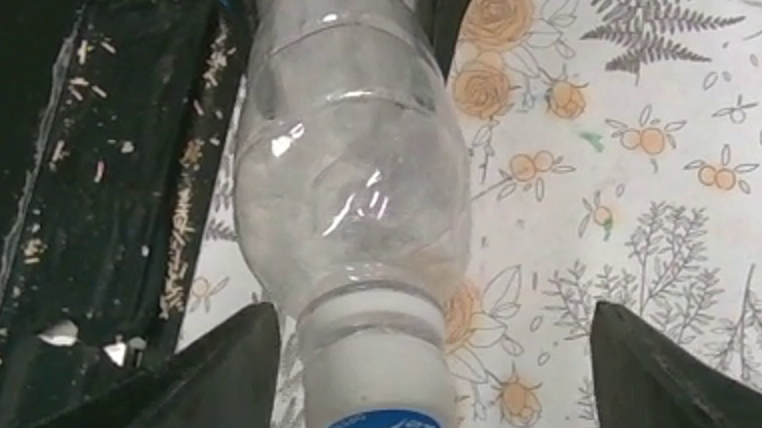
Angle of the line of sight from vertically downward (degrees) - 16 deg
